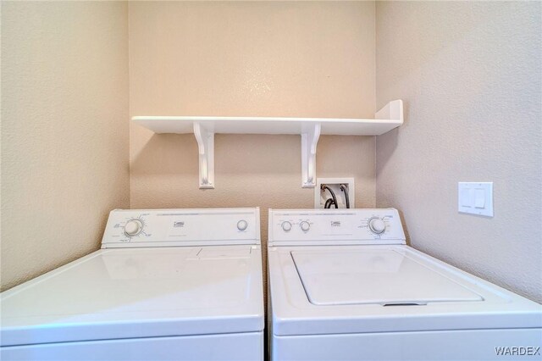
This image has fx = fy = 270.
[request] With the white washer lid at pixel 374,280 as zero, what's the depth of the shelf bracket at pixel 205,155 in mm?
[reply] 446 mm
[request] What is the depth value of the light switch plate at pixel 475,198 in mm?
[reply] 795 mm
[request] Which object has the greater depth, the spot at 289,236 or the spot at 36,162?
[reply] the spot at 289,236
